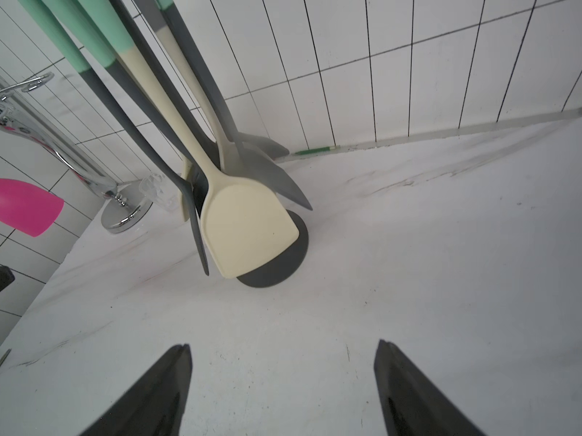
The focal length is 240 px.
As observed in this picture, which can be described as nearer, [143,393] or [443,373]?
[143,393]

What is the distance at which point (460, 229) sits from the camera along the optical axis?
12.66 inches

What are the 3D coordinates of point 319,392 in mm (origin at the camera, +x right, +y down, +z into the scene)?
(30, 179, 269)

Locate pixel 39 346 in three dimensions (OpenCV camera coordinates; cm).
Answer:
(-48.8, 23.3, 45.0)

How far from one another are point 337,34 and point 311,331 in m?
0.397

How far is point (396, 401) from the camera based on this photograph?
83 millimetres

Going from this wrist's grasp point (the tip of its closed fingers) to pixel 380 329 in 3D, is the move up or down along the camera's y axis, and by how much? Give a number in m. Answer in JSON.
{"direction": "down", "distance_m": 0.069}

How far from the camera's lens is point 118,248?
21.56 inches

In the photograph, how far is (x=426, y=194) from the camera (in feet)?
1.202

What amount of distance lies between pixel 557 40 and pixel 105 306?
0.794m

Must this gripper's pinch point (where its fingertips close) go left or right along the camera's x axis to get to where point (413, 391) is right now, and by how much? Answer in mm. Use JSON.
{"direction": "right", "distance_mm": 39}

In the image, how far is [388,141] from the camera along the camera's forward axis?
47.7cm

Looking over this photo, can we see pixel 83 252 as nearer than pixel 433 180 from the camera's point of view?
No

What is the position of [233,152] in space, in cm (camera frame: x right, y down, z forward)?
(-6.3, -6.7, 26.3)

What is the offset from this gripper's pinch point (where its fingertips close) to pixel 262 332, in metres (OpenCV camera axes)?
(-0.036, 0.093, 0.234)

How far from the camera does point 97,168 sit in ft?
2.422

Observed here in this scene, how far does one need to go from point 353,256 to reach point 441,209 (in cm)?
13.3

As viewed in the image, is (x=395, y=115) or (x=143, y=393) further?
(x=395, y=115)

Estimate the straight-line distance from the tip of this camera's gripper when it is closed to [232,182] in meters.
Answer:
0.180

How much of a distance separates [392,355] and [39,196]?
2.085 feet

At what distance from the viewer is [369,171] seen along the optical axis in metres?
0.428

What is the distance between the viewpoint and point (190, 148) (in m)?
0.214

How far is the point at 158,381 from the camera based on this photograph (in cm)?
7.2

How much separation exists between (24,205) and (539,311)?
2.495 feet

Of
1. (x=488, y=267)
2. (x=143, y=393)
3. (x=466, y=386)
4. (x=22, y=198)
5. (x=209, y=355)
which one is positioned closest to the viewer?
(x=143, y=393)

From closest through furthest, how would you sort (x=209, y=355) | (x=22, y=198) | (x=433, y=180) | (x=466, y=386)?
1. (x=466, y=386)
2. (x=209, y=355)
3. (x=433, y=180)
4. (x=22, y=198)

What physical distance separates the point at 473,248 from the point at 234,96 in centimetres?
45.4
